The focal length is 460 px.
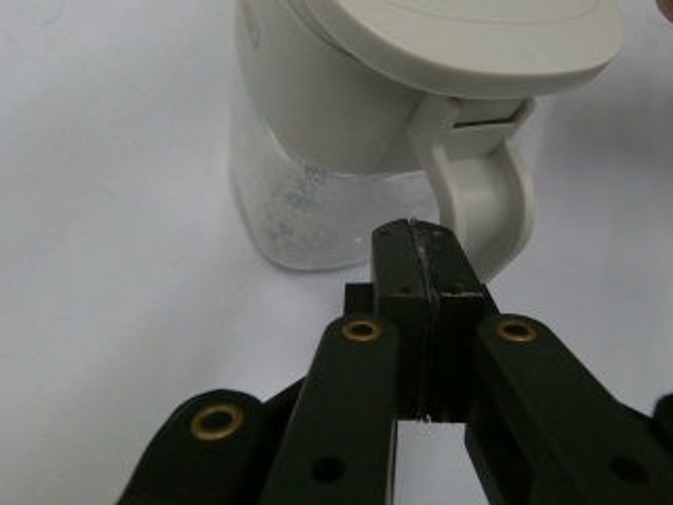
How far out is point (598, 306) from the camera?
20.4 centimetres

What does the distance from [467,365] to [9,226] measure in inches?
6.24

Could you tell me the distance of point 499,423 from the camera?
0.071 m

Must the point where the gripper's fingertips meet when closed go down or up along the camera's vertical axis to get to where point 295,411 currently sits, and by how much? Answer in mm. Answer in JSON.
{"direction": "down", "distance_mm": 18}

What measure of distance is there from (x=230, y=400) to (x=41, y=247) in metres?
0.130

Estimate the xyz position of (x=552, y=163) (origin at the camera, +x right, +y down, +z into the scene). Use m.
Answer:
(0.114, -0.047, 0.235)

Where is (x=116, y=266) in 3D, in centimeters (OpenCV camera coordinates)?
(-7.6, 0.5, 16.3)

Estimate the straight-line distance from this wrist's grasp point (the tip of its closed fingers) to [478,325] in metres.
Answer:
0.038

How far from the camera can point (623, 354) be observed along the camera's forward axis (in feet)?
0.643

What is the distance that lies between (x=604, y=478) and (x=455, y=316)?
0.123 ft

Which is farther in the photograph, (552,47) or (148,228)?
(148,228)

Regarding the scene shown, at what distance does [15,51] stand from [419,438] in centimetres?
21.8

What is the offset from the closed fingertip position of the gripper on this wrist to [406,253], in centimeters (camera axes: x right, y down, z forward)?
(-0.2, -0.2, -1.6)

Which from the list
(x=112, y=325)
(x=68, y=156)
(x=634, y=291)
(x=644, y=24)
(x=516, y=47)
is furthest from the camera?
(x=644, y=24)

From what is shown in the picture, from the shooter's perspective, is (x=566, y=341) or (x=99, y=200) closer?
(x=99, y=200)

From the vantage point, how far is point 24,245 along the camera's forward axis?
0.521 feet

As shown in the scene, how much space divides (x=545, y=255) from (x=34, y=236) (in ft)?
0.677

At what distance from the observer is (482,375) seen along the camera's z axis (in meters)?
0.071

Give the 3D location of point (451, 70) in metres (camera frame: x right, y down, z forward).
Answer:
(0.020, -0.031, 0.077)

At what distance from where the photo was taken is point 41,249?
0.524ft

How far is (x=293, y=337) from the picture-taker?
16.6 cm

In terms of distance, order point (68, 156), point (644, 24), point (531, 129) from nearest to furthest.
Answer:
point (68, 156), point (531, 129), point (644, 24)

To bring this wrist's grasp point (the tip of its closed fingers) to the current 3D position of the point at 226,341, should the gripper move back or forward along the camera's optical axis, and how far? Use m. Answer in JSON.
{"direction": "forward", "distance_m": 0.049}

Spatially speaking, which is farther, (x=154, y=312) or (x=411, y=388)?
(x=154, y=312)

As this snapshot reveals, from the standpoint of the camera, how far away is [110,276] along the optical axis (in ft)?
0.528

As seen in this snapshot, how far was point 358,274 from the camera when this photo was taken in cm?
18.2

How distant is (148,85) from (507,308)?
0.591 feet
